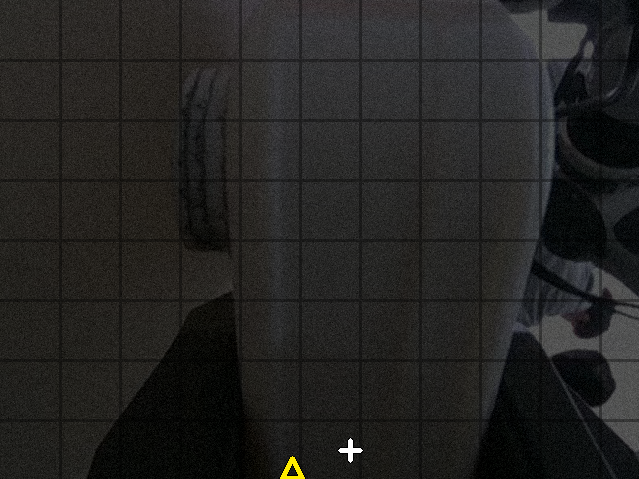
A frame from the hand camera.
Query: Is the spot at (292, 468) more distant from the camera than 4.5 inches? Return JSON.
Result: {"estimate": false}
